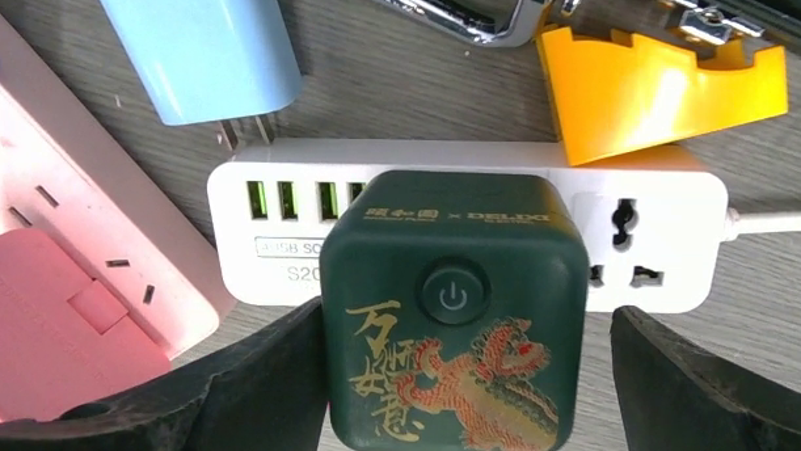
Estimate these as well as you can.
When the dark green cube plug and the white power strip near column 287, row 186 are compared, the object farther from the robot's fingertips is the white power strip.
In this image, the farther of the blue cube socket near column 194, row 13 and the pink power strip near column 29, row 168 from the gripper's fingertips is the pink power strip.
